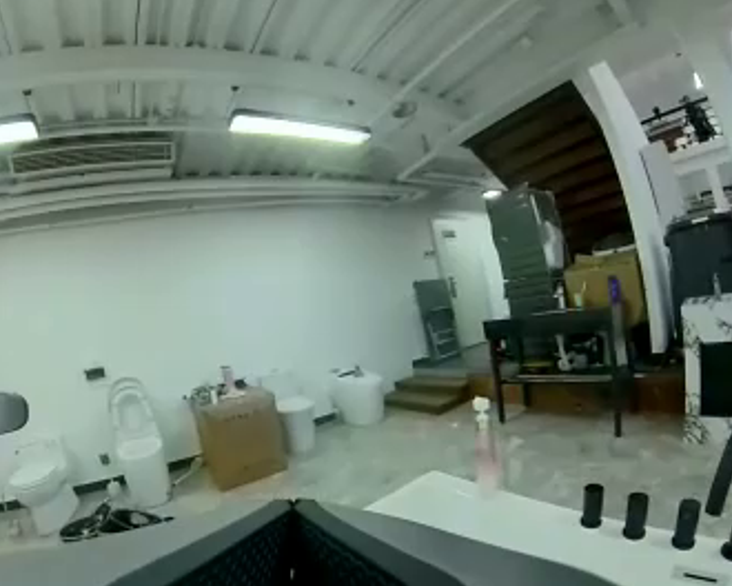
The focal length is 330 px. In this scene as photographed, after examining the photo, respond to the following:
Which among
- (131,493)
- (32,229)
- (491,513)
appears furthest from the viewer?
(32,229)

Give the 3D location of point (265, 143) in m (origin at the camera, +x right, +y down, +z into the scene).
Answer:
(-0.903, -1.433, 2.966)

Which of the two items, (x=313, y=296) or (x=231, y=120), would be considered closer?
(x=231, y=120)

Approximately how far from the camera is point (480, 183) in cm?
469.6

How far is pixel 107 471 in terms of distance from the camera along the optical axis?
2.087m

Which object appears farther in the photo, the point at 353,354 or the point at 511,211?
the point at 353,354

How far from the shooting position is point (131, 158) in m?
2.103

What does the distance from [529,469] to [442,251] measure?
362.5cm

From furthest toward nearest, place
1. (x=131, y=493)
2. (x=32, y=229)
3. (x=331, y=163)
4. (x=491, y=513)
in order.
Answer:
(x=331, y=163)
(x=32, y=229)
(x=131, y=493)
(x=491, y=513)

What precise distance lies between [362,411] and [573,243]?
10.983 feet

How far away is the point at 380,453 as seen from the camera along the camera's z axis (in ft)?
8.075

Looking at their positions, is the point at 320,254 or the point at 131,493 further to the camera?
the point at 320,254

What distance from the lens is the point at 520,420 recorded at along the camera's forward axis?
2664 mm

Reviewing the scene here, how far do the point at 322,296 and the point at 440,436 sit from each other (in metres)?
1.916

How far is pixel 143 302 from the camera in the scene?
2.571 metres

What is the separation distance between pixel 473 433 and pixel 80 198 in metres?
3.696

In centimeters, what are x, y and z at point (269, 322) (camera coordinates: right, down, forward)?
(-97.0, 29.4, 327.3)

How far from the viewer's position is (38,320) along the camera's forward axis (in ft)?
6.529

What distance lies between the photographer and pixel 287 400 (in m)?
2.917

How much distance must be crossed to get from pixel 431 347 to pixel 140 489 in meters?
3.582

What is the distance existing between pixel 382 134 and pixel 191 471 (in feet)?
12.076

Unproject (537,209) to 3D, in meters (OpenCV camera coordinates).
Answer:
(1.610, -0.788, 3.067)

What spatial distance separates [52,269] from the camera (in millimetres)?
2127
